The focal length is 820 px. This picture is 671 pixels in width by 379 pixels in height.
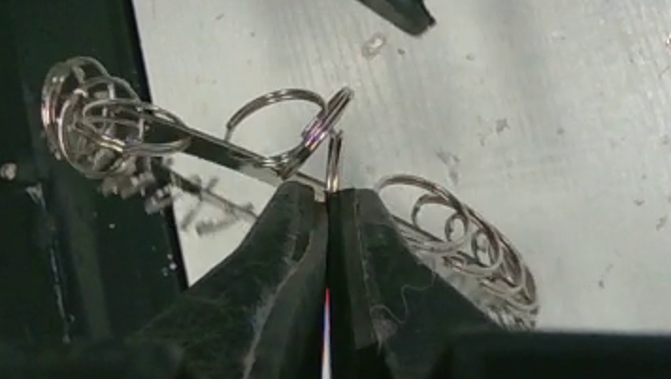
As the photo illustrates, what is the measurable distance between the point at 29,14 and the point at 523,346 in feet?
1.325

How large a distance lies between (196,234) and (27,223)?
0.294ft

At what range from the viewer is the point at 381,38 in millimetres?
343

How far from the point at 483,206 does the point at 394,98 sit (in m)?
0.057

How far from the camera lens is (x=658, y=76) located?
1.015 ft

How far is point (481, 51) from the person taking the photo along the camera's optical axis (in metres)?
0.330

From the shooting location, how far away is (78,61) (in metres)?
0.371

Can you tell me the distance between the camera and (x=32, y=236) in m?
0.398

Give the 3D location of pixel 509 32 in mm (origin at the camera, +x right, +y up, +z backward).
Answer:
(71, 63, -326)

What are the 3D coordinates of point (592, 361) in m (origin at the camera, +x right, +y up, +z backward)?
(0.011, -0.007, -0.035)

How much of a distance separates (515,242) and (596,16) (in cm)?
9.5

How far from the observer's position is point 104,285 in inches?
15.24

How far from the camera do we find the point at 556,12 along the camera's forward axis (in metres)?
0.320

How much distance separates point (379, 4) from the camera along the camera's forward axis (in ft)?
0.513

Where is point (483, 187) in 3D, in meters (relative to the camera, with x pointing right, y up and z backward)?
(0.060, 0.001, -0.332)

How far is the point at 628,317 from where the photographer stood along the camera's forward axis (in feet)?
1.037
